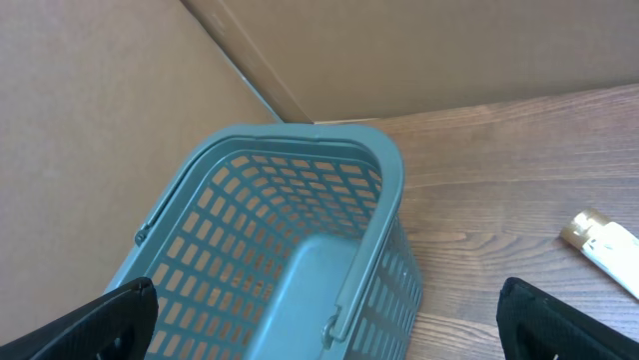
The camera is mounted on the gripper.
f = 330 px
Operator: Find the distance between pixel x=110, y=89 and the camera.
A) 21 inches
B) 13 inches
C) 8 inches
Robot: A
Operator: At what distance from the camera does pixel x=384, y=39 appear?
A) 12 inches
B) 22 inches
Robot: B
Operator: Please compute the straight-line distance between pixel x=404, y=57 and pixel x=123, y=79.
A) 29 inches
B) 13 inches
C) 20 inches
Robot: C
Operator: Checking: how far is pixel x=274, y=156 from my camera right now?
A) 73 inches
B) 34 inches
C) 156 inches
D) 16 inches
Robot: D
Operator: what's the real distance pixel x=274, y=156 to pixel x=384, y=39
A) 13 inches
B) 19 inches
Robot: A
